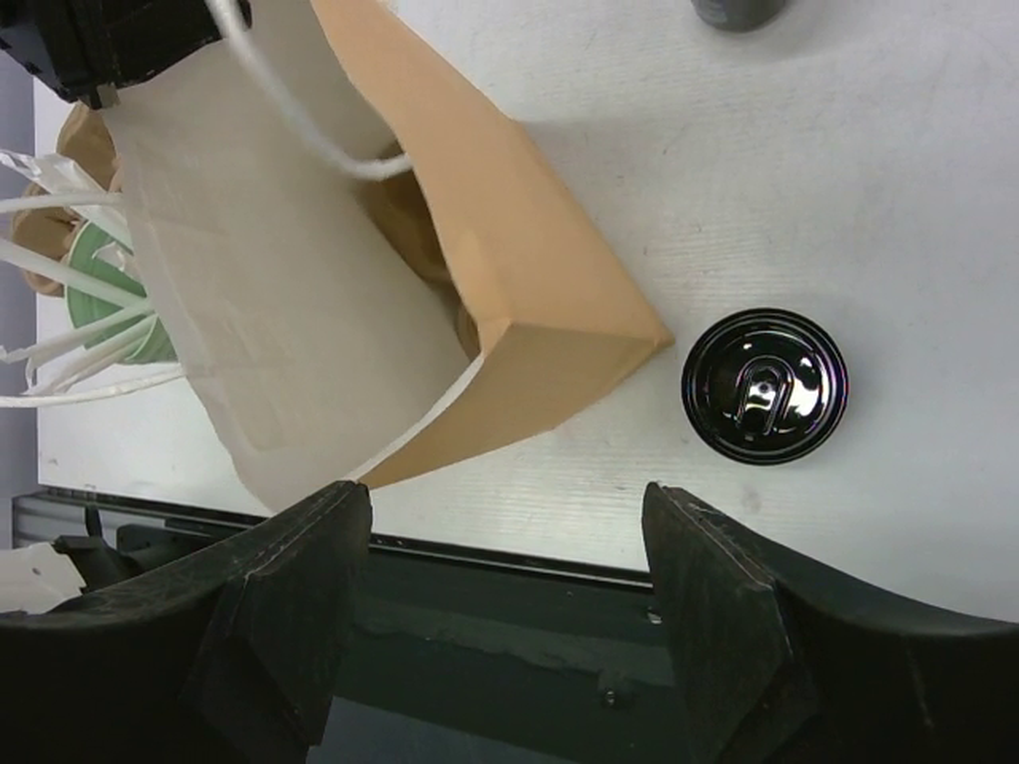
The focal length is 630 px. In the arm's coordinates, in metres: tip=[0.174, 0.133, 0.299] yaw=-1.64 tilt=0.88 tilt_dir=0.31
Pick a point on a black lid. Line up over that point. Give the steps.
Black lid: at (766, 381)
Going straight down, the gripper lands at: (677, 379)
Gap right in the image: about 0.057 m
Gap up in the image: about 0.004 m
Image right, in the arm's axes = (cos(yaw), sin(yaw)) = (cos(-1.64), sin(-1.64)) = (-0.069, -0.998)
Image up, in the arm's axes = (-sin(yaw), cos(yaw)) = (0.998, -0.069)
Move = gap right * image right + gap up * image up = 0.057 * (-0.069, -0.998) + 0.004 * (0.998, -0.069) = (0.000, -0.057) m
Target = tip + move = (0.174, 0.133) + (0.000, -0.057) = (0.174, 0.076) m
Length of the move = sqrt(0.000^2 + (-0.057)^2) = 0.057 m
Lined up to begin with (within 0.02 m)? 0.057 >= 0.02, so no
